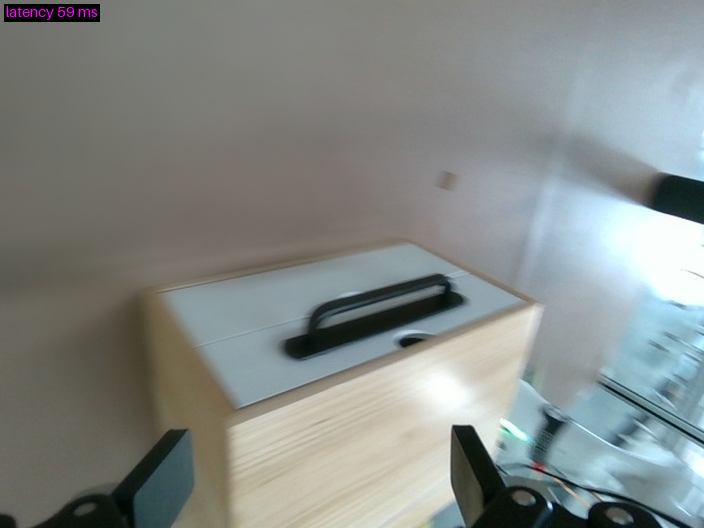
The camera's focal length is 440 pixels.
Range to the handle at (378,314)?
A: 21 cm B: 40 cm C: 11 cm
B
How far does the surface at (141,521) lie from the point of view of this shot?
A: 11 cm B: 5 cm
A
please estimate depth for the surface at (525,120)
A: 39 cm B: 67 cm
B
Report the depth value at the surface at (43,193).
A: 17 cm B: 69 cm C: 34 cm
C
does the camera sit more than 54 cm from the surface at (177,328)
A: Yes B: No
B
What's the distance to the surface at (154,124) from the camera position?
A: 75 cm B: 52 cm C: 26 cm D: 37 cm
D
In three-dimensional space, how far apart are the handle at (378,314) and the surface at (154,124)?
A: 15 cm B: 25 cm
B
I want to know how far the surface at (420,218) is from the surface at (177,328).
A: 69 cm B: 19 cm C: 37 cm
C
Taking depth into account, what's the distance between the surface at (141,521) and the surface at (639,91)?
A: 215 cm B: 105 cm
B
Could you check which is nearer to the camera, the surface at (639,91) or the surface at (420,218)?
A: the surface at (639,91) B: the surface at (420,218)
B
